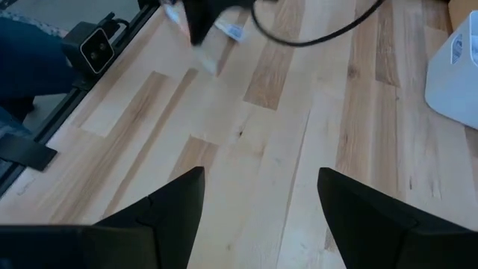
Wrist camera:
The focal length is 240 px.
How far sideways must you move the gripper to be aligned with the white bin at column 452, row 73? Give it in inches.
right by 10.6
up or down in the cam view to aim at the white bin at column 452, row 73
up
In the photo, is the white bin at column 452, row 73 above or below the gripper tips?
above
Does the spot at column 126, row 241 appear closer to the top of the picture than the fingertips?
no
